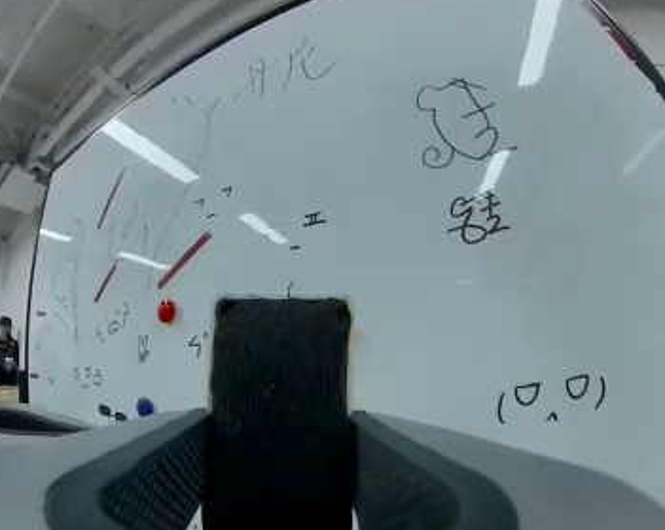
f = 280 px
(1) Camera distance of the point at (228, 91)? Tell me briefly.
Solution: Roughly 37.0 centimetres.
(2) Determine whether the point at (410, 438) is positioned farther from the camera than the point at (29, 192). (yes/no)
Solution: No.
(3) I need to know which of the point at (182, 112) and the point at (415, 131) is farther from the camera. Tell me briefly.
Solution: The point at (182, 112), by depth.
(4) From where this photo was taken, how far away is the point at (442, 392)? Tell me briefly.
Solution: The depth is 21.8 centimetres.
(5) What depth does the camera see the point at (275, 379) at? Tell me briefly.
Solution: Looks like 9.5 centimetres.
(6) How distant is the point at (410, 438) from the point at (29, 192)? Tell me briefly.
Solution: My estimate is 408.6 centimetres.
(7) What distance is there between the point at (275, 379) and the point at (182, 112)? Tell me briefly.
Solution: About 47.6 centimetres, straight-line.
